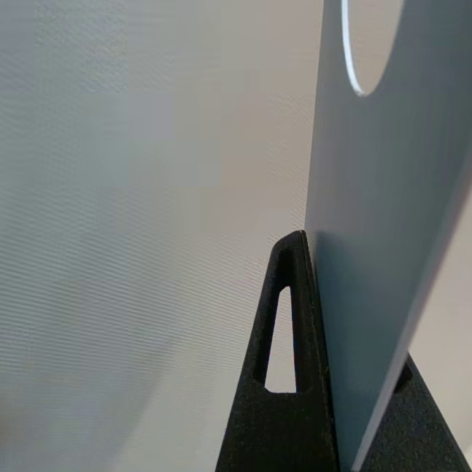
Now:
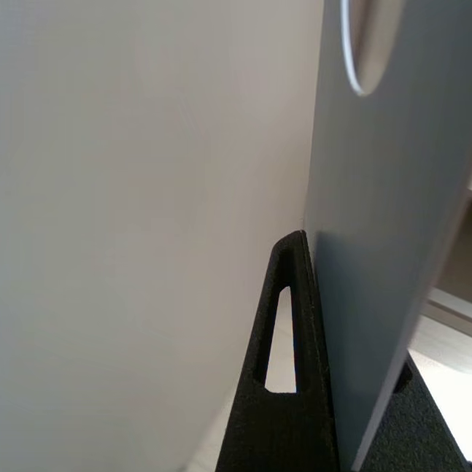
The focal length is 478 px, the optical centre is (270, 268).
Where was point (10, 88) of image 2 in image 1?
[244, 210]
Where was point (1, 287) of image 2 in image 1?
[210, 420]
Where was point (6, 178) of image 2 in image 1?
[228, 310]
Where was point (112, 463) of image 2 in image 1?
out of view
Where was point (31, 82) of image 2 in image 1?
[270, 198]
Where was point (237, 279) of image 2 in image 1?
[471, 364]
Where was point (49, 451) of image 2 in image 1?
out of view
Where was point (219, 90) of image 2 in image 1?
out of view
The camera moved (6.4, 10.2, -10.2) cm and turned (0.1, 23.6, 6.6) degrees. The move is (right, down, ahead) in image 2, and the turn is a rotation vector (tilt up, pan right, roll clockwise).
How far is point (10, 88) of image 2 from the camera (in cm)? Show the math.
In image 1: (244, 210)
Lens distortion: small
Without the rotation = (244, 210) rotated by (-0.1, -23.6, -6.6) degrees = (22, 220)
Disparity in y = 220 - 88 = 132 px
Pixels from centre = 220 - 268 = -48 px
Depth = (focal length * move down - pixels from centre * move ahead) / disparity = (478 * 10.2 - (-48) * (-10.2)) / 132 = (4875.6 - 489.6) / 132 = 4386 / 132 = 33.2 cm
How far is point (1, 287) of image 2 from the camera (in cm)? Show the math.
In image 1: (210, 420)
Lens distortion: small
Without the rotation = (210, 420) rotated by (-0.1, -23.6, -6.6) degrees = (8, 462)
Disparity in y = 462 - 287 = 175 px
Pixels from centre = 462 - 268 = 194 px
Depth = (focal length * move down - pixels from centre * move ahead) / disparity = (478 * 10.2 - 194 * (-10.2)) / 175 = (4875.6 - (-1978.8)) / 175 = 6854.4 / 175 = 39.2 cm
